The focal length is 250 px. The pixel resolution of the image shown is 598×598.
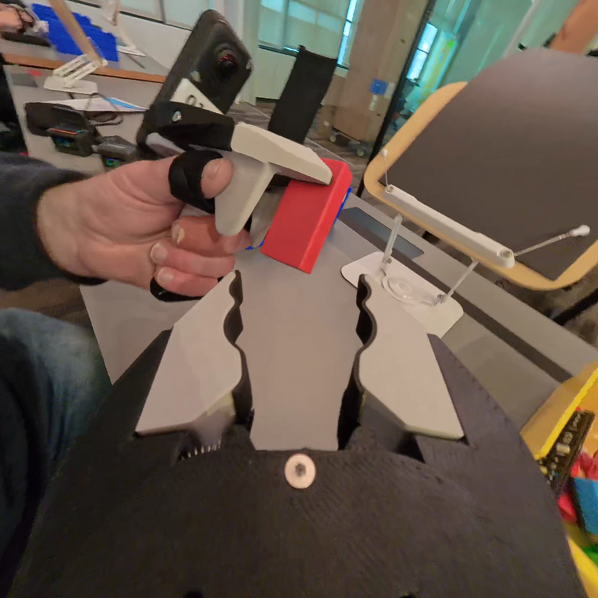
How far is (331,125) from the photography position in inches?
152.78

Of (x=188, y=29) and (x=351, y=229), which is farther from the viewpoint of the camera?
(x=188, y=29)

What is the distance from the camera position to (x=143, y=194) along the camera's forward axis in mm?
159

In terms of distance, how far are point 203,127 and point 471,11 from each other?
6.017m

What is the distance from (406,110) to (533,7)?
223.0 cm

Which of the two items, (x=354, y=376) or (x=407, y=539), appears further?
(x=354, y=376)

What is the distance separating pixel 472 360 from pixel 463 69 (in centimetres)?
562.7

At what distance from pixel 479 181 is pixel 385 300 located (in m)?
0.384

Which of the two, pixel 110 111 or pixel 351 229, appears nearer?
pixel 351 229

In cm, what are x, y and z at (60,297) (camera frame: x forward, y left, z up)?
(108.2, 102.8, 0.5)

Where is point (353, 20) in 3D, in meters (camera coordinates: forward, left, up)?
(4.462, -0.961, 4.954)

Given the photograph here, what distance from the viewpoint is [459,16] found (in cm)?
378.7

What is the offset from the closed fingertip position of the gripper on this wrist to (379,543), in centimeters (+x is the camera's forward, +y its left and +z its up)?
(-11.2, -1.3, -5.5)

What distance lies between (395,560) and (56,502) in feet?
0.205

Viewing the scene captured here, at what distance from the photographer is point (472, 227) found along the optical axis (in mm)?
356

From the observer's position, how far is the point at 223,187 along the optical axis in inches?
5.64

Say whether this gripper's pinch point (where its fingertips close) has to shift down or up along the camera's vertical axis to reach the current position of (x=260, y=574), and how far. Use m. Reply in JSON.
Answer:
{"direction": "down", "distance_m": 0.057}

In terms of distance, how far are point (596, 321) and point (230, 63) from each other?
2.917m

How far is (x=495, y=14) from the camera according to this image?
3481 millimetres

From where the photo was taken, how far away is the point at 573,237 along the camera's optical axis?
1.029 feet

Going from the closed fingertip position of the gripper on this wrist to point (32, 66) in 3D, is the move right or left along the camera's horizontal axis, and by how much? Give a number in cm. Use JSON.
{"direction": "left", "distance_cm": 118.1}

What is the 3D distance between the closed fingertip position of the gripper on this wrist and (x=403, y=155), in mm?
392

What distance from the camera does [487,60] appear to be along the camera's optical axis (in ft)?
12.019

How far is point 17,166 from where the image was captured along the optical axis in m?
0.192

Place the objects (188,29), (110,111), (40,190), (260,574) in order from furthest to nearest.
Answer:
(188,29) → (110,111) → (40,190) → (260,574)

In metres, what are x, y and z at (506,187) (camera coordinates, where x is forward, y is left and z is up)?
(0.352, -0.291, 0.157)

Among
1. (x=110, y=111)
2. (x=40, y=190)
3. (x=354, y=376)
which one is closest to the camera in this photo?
(x=354, y=376)
